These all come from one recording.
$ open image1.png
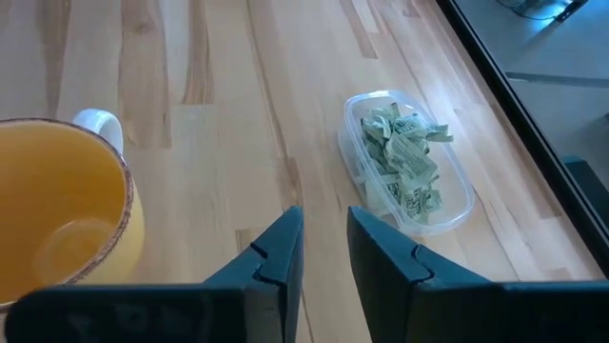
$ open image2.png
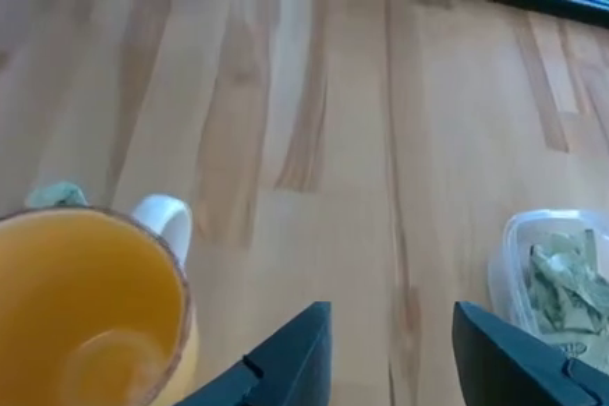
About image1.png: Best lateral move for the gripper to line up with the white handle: left.
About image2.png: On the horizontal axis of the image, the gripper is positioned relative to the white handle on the right.
